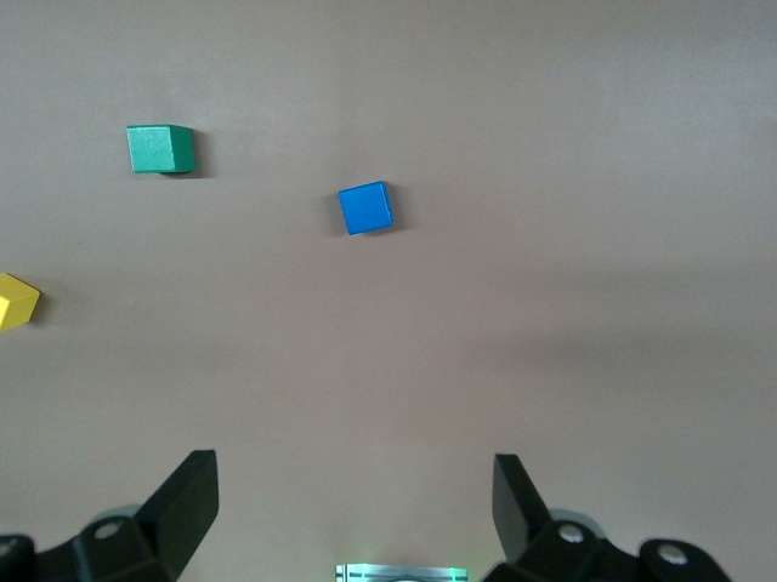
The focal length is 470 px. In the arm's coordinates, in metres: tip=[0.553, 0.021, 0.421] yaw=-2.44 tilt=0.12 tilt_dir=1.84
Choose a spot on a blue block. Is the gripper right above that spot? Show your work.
Blue block: pixel (366, 205)
Spot straight below the gripper: (397, 263)
Offset right in the picture: about -0.032 m
Offset up in the picture: about 0.073 m
Picture right, in the arm's axes = (cos(yaw), sin(yaw)) = (cos(-2.44), sin(-2.44)) = (-0.764, -0.645)
Picture up, in the arm's axes = (-sin(yaw), cos(yaw)) = (0.645, -0.764)
Move = offset right * picture right + offset up * picture up = -0.032 * (-0.764, -0.645) + 0.073 * (0.645, -0.764) = (0.072, -0.035) m
Goal = tip + move = (0.553, 0.021) + (0.072, -0.035) = (0.625, -0.014) m
Length of the move = sqrt(0.072^2 + (-0.035)^2) = 0.080 m
Lined up (within 0.02 m)? 0.080 >= 0.02, so no
